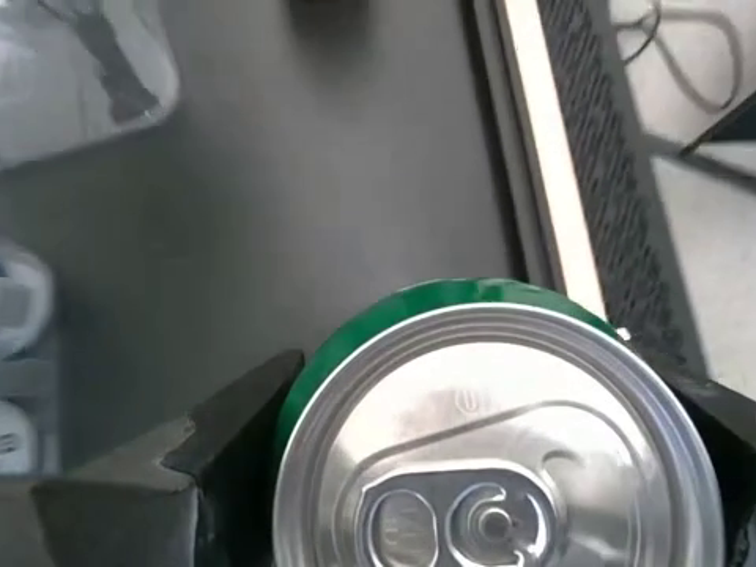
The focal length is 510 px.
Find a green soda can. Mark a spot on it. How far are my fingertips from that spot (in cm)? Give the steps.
Where the fingertips would meet: at (447, 372), depth ~ 10.9 cm
Green soda can: at (493, 441), depth ~ 6.7 cm
Forward = object depth - fingertip depth = 6.7 - 10.9 = -4.2 cm
Right of the fingertips ~ 0.2 cm
Down from the fingertips ~ 0.2 cm
Distance = sqrt(forward**2 + right**2 + down**2) = sqrt((-4.2)**2 + 0.2**2 + 0.2**2) = 4.2 cm
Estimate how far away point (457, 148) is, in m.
0.30
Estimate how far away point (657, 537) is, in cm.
6.4
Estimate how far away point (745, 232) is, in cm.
120.9
